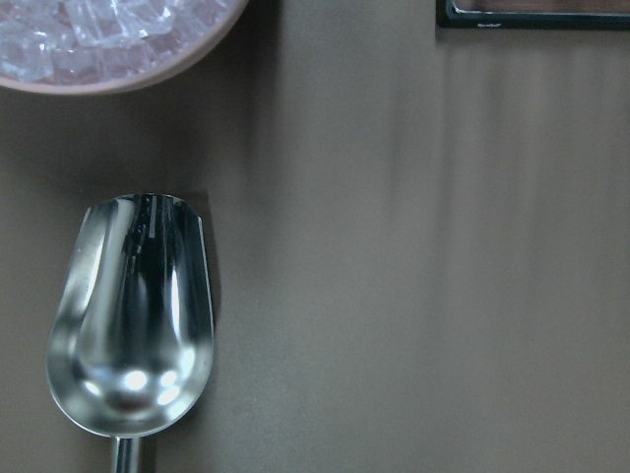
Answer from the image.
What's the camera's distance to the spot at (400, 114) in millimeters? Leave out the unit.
317
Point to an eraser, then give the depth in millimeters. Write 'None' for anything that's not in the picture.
None
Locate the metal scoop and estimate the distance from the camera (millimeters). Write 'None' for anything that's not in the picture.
(134, 315), 285 mm
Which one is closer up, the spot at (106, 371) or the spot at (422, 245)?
spot at (106, 371)
